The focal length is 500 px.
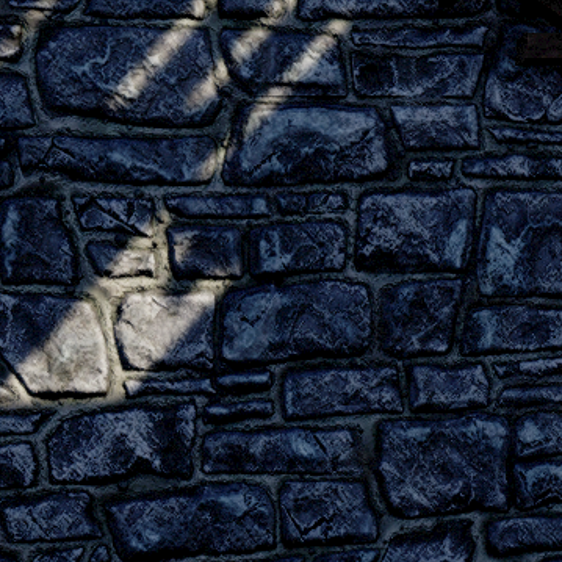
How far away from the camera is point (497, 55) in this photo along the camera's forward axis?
13.2 ft

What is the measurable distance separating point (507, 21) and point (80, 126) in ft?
10.2

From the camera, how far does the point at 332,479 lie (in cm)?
380

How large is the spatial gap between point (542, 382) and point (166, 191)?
3.25 metres

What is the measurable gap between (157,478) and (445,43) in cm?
378

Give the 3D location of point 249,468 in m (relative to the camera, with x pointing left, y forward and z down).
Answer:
(0.25, 3.70, 1.46)

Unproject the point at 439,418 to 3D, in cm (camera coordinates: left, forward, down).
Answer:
(-124, 395, 110)

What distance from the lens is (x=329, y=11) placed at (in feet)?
12.5

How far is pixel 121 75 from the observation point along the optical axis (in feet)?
11.7

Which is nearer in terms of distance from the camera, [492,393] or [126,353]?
[126,353]

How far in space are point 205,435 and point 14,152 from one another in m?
2.40

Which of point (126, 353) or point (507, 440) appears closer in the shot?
point (126, 353)

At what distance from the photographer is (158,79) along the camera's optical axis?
11.9ft

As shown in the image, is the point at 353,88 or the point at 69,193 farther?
the point at 353,88

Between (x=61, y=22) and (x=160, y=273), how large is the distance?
1.75 metres

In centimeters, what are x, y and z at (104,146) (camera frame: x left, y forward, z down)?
(123, 355, -91)

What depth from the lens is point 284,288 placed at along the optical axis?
3750 mm

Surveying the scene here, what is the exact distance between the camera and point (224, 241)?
3.68m

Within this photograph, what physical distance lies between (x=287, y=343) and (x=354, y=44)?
2.14 metres

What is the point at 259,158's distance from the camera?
3.73 m

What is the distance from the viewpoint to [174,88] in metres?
3.63
